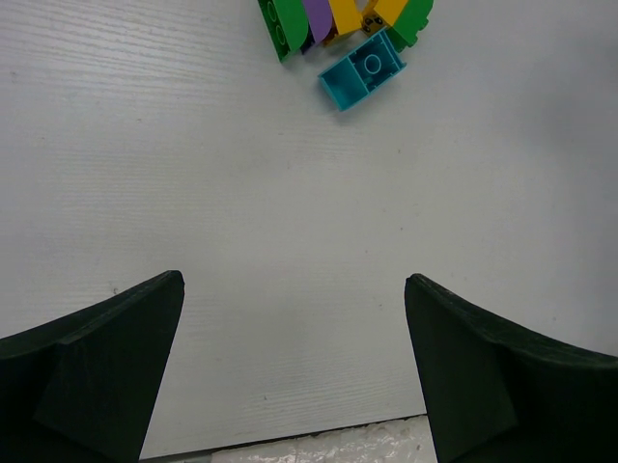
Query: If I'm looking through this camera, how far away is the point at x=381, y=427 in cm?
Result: 37.3 cm
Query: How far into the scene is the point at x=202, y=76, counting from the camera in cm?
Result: 27.0 cm
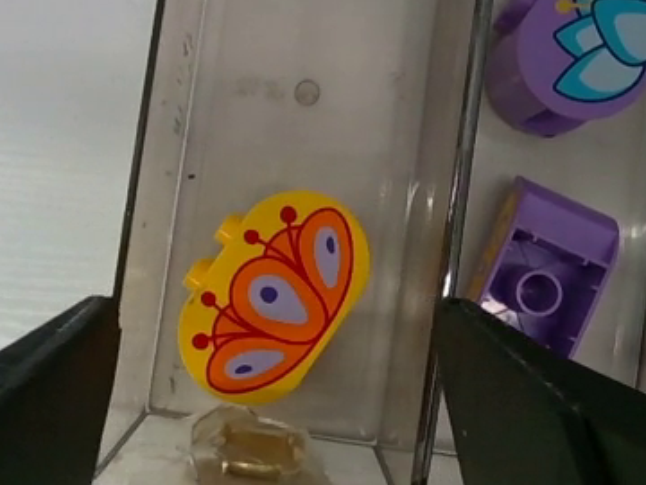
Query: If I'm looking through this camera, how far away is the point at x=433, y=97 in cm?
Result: 22.4 cm
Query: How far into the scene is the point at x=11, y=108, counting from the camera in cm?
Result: 22.4 cm
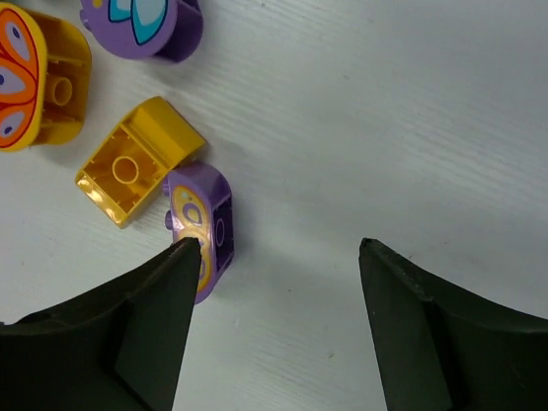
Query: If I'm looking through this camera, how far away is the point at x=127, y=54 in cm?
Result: 15.4 cm
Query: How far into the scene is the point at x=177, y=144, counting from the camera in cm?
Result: 17.3 cm
